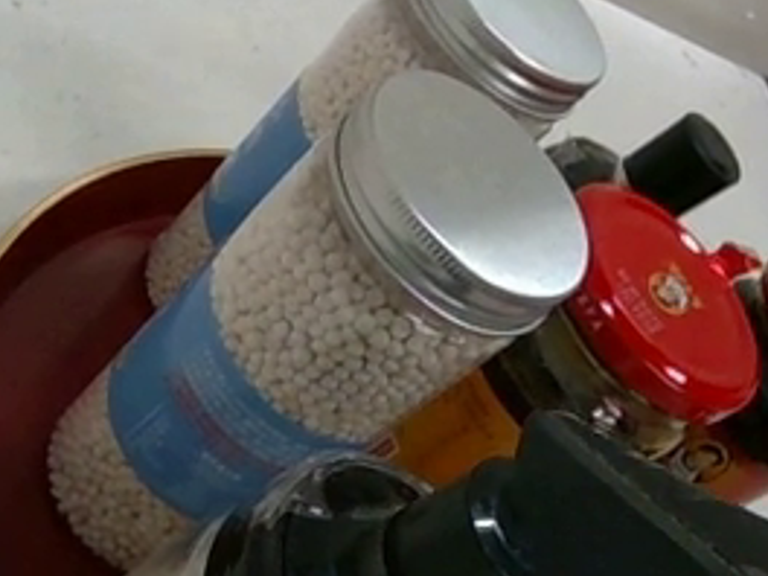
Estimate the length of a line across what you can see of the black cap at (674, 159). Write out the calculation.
True span ≈ 2.3 cm
Endpoints: (657, 134), (703, 201)
Apparent span = √((703 − 657)² + (201 − 134)²) = 81 px
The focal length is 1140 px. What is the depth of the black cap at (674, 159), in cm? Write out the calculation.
Depth = focal length × true span ÷ apparent span = 1140 × 2.3 ÷ 81 = 32.4 cm
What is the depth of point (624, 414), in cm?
26.8
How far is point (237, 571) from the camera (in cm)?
20.9
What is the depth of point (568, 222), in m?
0.237
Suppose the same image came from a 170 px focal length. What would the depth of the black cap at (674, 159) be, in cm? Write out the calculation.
Depth = focal length × true span ÷ apparent span = 170 × 2.3 ÷ 81 = 4.8 cm
